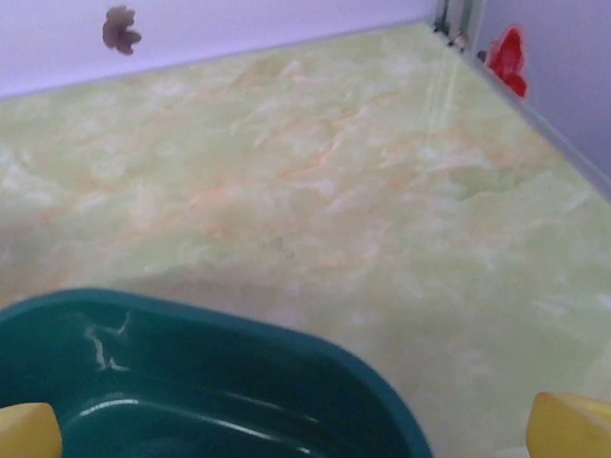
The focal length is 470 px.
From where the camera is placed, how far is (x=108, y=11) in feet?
1.285

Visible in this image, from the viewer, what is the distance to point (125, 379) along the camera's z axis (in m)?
0.191

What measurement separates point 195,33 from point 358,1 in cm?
15.4

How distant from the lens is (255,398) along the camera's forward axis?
0.177 meters

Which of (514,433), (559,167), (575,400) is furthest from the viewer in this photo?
(559,167)

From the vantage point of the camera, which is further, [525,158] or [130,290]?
[525,158]

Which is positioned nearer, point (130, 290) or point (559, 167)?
point (130, 290)

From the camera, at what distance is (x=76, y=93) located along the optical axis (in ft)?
1.244

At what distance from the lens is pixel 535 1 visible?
384 millimetres

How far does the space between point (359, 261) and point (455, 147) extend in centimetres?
11.6

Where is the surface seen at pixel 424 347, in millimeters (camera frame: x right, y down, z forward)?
(54, 54, 216)

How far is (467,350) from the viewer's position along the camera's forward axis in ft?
0.704

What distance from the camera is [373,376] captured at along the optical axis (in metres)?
0.138

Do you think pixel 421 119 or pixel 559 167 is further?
pixel 421 119

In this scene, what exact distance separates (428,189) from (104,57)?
0.313 m

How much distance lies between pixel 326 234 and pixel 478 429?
0.400 feet

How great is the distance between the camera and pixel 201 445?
184 mm

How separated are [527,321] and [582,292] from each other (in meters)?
0.035

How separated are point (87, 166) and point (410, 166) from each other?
0.703 feet

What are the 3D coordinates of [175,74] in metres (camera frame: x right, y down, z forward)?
(-0.109, -0.129, 0.391)

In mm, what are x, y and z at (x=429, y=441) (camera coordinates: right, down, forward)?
(49, 85, 188)

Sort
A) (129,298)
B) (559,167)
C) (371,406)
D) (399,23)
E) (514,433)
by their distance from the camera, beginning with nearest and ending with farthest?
1. (371,406)
2. (129,298)
3. (514,433)
4. (559,167)
5. (399,23)

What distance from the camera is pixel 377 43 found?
41.3cm
